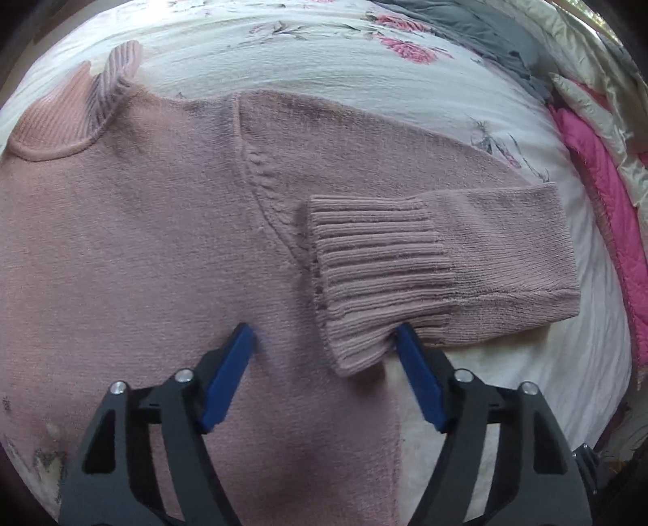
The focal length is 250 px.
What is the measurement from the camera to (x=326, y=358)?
0.115 meters

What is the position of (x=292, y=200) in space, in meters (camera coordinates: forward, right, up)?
(0.131, -0.018, 0.036)

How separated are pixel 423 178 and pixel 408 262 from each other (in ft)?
0.235

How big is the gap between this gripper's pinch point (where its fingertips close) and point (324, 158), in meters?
0.103

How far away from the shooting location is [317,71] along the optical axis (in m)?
0.172

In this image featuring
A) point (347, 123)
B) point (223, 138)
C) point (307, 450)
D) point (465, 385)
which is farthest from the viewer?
point (347, 123)

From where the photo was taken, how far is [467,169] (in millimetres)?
166

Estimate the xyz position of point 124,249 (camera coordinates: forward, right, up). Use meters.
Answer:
(0.105, -0.112, 0.009)

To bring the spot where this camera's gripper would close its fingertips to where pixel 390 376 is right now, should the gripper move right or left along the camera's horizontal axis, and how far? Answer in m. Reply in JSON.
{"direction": "right", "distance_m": 0.033}

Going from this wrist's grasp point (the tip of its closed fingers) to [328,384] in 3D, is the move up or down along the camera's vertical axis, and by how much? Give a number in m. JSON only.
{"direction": "down", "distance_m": 0.023}

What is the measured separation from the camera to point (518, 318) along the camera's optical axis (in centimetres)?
12.2

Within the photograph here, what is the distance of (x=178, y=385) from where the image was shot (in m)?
0.063

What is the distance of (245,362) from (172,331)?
0.133ft

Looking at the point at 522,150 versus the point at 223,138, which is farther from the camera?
the point at 522,150

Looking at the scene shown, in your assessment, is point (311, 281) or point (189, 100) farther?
point (189, 100)

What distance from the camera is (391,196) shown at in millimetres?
142

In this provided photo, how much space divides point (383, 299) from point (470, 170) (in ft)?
0.458

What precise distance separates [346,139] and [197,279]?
0.127m

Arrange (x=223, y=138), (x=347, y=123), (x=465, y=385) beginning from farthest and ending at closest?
(x=347, y=123)
(x=223, y=138)
(x=465, y=385)

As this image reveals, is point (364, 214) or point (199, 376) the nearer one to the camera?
point (199, 376)

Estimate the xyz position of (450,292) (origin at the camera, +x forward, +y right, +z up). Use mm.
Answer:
(119, 65, -14)

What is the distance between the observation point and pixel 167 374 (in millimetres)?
96

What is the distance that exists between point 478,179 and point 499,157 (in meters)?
0.054

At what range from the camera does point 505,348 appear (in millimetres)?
133

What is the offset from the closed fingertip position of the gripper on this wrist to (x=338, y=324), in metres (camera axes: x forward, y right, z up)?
(-0.024, 0.006, 0.009)

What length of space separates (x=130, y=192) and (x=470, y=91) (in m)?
0.345

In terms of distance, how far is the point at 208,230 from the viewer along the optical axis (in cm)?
11.5
